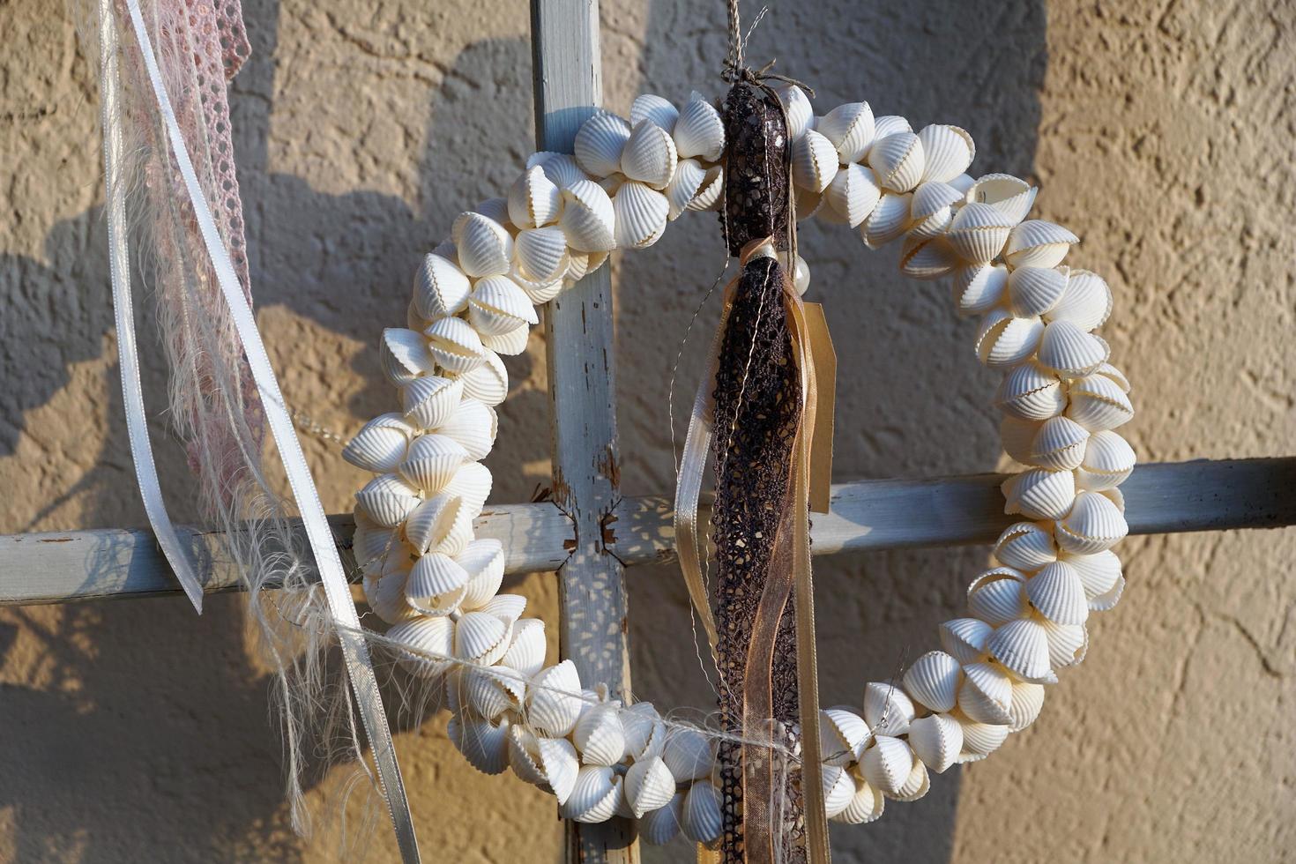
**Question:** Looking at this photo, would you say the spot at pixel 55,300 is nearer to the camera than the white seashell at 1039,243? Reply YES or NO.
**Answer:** NO

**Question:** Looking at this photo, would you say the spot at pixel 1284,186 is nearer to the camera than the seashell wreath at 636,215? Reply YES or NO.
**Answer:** NO

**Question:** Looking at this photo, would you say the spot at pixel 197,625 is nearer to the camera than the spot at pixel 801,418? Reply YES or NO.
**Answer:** NO

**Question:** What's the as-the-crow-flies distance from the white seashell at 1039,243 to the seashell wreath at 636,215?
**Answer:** approximately 0.136 m

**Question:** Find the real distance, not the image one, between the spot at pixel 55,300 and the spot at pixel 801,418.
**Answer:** approximately 0.303 m

